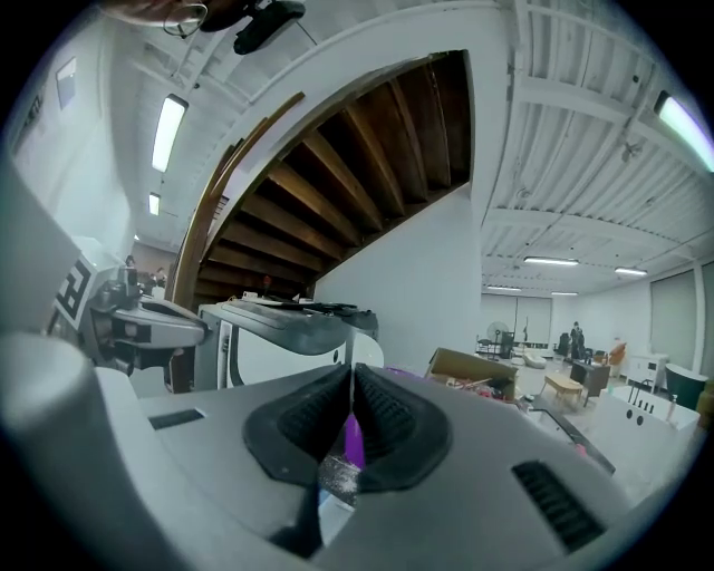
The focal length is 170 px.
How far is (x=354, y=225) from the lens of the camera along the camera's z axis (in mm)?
1626

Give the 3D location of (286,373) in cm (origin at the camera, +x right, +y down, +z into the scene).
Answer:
(-22.8, 28.8, 47.6)

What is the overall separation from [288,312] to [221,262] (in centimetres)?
107.2

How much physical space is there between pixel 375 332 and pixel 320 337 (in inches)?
33.06

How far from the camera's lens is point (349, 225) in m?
1.564

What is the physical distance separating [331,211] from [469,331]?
1753 mm

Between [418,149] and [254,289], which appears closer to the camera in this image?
[418,149]

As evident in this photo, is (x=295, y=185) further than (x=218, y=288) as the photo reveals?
No

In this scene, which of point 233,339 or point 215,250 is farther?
point 215,250

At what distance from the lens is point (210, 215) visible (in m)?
1.049

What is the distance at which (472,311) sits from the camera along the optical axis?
59.49 inches

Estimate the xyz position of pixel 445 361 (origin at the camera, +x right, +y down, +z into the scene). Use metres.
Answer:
(0.565, 0.508, 0.950)

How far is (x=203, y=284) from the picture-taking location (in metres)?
1.274

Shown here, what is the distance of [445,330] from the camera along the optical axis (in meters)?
1.567

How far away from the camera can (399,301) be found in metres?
1.704

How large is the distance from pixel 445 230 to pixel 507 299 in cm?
438.4

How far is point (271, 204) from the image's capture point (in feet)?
3.522

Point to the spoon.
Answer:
(366, 352)
